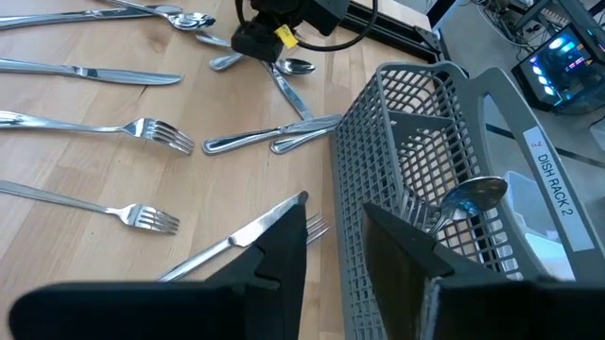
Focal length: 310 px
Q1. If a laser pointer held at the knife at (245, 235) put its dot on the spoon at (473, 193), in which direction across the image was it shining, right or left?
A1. right

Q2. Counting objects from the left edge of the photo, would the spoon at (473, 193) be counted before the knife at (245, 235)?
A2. no

